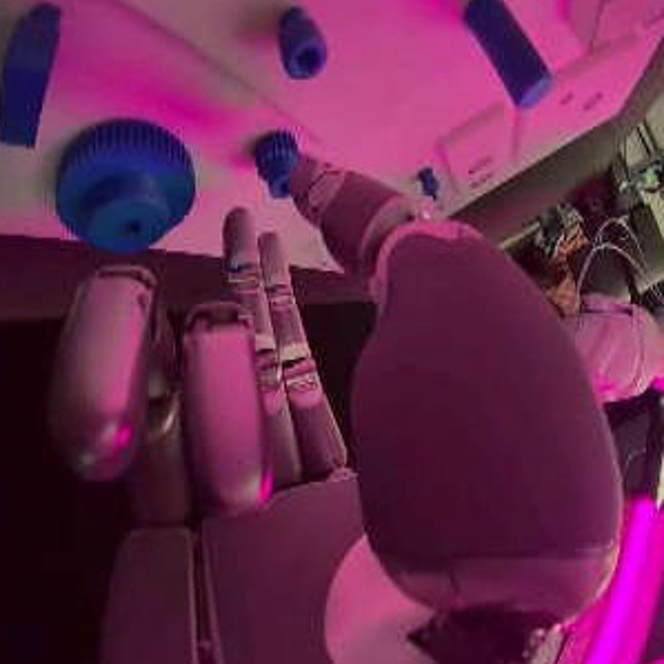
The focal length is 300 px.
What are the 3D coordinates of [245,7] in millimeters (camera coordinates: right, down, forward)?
(-25, -70, 61)

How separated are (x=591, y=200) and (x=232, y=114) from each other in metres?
0.762

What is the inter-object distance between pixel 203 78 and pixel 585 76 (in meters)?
0.239

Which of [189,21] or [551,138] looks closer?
[189,21]

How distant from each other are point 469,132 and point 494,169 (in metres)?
0.086

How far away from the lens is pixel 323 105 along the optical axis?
109 millimetres

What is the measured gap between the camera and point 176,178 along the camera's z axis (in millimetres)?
110

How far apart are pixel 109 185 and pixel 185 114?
1.46 inches

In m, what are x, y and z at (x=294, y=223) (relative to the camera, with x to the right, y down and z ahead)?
(-0.028, -0.063, 0.210)

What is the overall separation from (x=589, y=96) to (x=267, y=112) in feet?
0.828

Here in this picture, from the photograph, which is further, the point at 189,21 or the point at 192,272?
the point at 192,272

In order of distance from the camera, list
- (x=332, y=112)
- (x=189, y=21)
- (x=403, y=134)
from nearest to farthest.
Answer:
1. (x=189, y=21)
2. (x=332, y=112)
3. (x=403, y=134)

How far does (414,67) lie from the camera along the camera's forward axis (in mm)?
104

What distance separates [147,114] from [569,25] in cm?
20.7

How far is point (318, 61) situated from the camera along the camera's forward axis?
7.2 centimetres

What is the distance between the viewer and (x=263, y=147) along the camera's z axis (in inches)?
4.92

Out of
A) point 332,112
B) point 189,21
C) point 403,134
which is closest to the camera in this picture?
point 189,21

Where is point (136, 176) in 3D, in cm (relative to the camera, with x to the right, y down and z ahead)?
(-7.7, -4.7, 9.7)

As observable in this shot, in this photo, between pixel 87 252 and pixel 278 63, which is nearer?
pixel 278 63

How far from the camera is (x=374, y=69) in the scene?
99mm

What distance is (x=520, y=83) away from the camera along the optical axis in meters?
0.072

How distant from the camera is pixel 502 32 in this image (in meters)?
0.071

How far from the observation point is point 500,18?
0.070 metres
